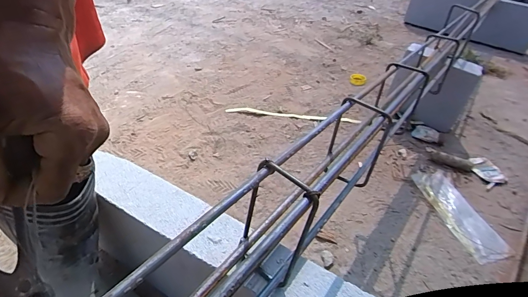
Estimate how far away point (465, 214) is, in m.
0.74
